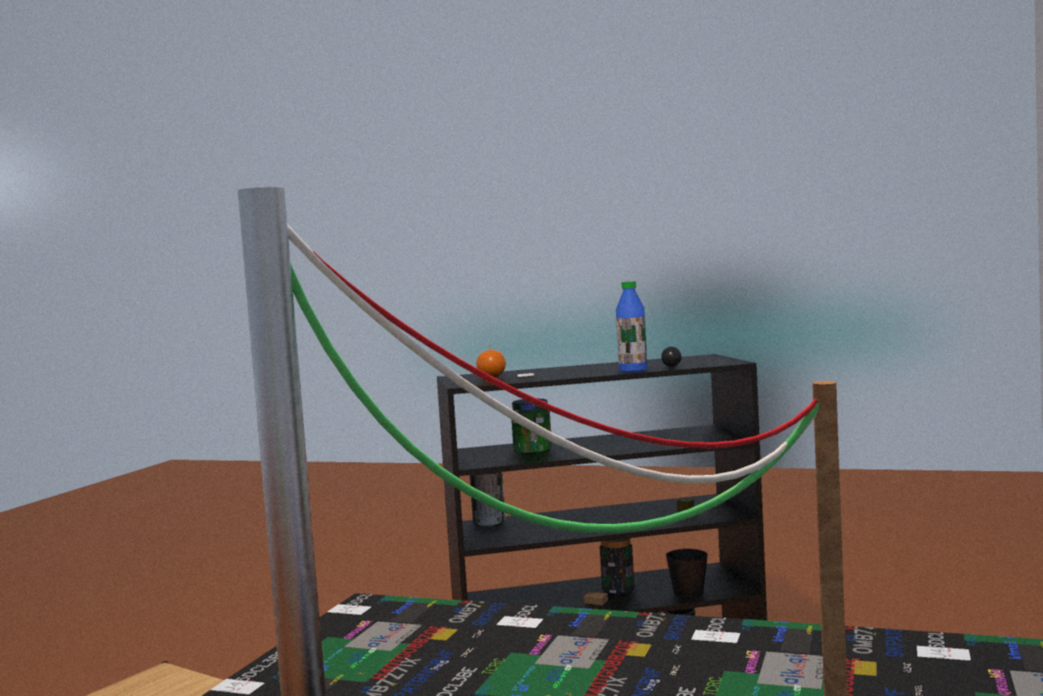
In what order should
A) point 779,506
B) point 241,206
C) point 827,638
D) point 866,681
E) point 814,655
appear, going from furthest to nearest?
point 779,506 → point 814,655 → point 866,681 → point 827,638 → point 241,206

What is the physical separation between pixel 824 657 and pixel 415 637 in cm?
53.1

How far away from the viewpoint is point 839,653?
545 mm

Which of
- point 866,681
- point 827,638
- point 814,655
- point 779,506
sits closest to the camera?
point 827,638

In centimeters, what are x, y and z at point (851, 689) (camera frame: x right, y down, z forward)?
(27.1, 28.1, 81.3)

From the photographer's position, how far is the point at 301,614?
0.42 m

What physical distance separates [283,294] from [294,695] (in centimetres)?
17.3

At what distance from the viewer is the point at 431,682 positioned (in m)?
0.88

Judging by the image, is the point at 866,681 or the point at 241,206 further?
the point at 866,681

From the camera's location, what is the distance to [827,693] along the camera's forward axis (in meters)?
0.55

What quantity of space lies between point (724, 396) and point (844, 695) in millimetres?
1657

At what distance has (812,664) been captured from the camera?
867 millimetres

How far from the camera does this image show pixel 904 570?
316.3 centimetres

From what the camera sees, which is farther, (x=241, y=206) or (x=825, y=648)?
(x=825, y=648)

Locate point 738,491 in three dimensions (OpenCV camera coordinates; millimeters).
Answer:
(114, 75, 518)

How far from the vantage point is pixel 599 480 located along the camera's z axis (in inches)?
185.26

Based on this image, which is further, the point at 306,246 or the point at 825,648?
the point at 825,648

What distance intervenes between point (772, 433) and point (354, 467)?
16.446 feet

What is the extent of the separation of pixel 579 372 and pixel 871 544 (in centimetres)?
187.9

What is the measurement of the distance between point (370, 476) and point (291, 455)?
4800 millimetres

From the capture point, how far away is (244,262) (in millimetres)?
414

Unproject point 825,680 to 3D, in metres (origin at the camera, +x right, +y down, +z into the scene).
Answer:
(0.169, 0.185, 0.550)

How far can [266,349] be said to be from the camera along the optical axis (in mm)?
413
